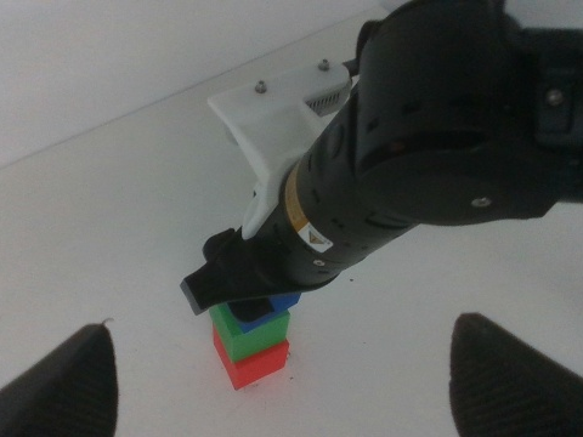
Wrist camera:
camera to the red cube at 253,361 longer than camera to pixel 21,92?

nope

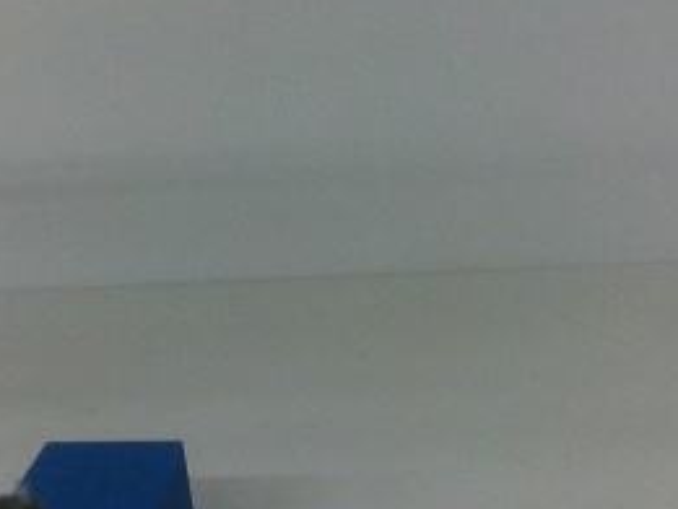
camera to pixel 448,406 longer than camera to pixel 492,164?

nope

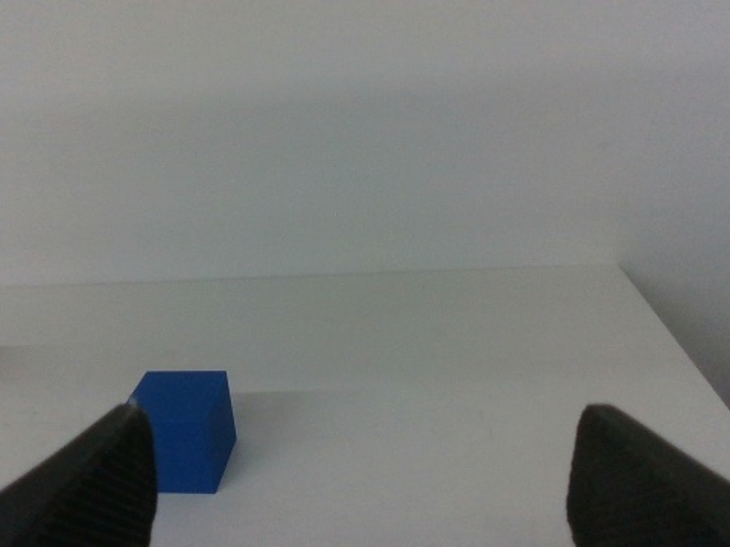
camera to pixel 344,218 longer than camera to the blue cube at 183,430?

yep

